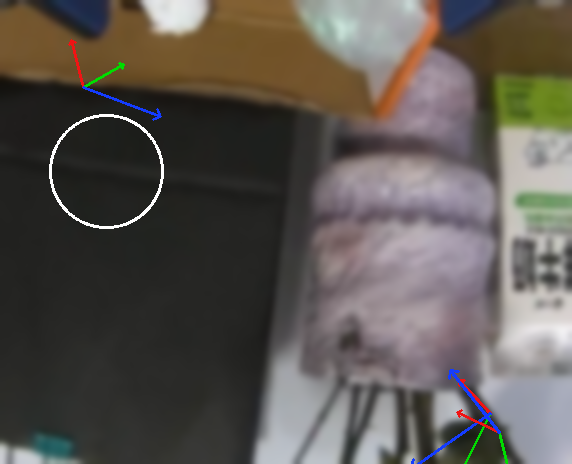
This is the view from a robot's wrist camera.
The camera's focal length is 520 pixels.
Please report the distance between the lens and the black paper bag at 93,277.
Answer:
31.9 centimetres
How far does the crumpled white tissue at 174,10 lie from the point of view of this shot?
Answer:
31.3 centimetres
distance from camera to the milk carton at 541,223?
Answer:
34.4 centimetres
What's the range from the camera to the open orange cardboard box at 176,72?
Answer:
33.0 centimetres
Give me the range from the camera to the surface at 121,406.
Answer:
30.8 centimetres
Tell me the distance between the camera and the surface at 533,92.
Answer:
36.8 centimetres
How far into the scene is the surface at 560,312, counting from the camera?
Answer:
32.7 centimetres
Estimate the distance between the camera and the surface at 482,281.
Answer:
32.4 centimetres
